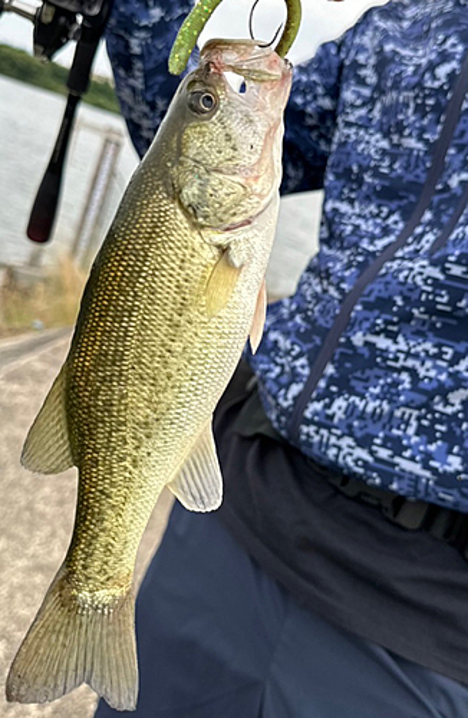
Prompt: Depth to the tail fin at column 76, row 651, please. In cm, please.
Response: approx. 50.6 cm

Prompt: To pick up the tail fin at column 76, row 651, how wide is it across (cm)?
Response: approx. 6.1 cm

